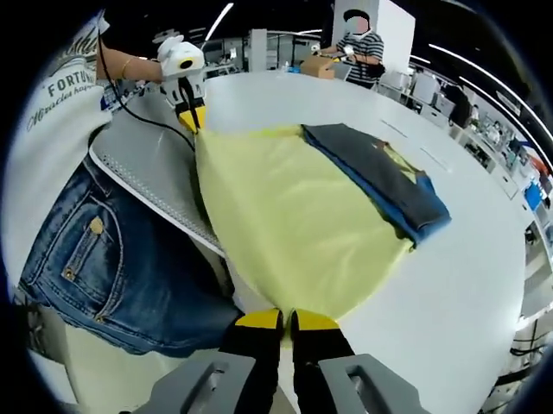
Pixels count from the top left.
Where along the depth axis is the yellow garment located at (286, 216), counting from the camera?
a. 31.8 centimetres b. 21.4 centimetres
b.
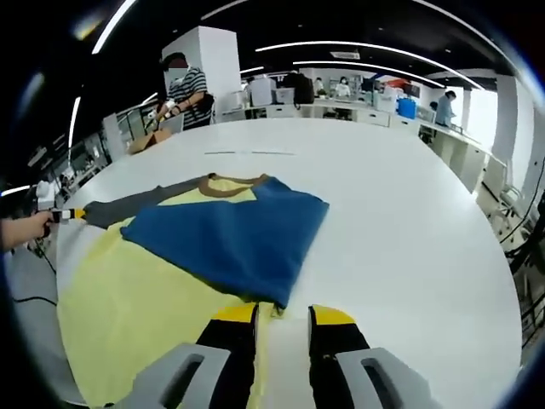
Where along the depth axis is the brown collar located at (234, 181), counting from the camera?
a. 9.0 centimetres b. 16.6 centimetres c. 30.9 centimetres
c.
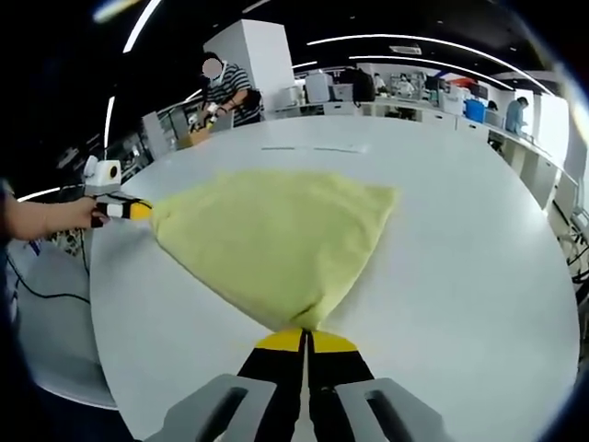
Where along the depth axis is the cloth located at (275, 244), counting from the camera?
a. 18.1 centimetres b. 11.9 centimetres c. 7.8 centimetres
a.
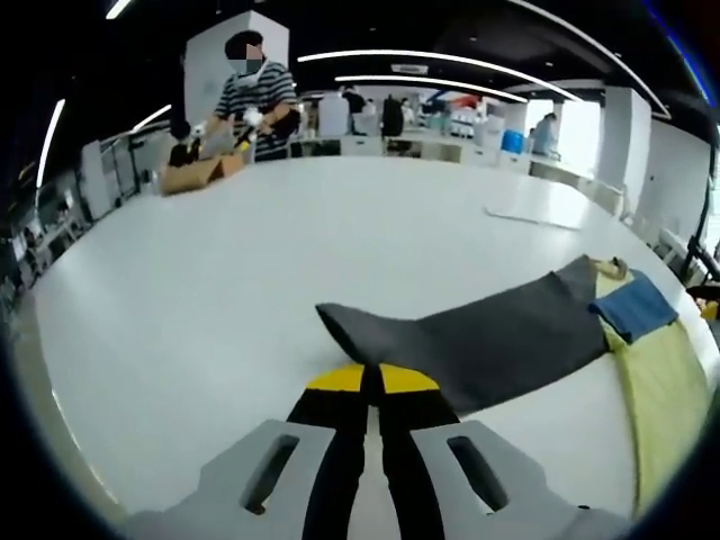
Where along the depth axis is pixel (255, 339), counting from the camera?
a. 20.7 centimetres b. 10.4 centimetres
a.
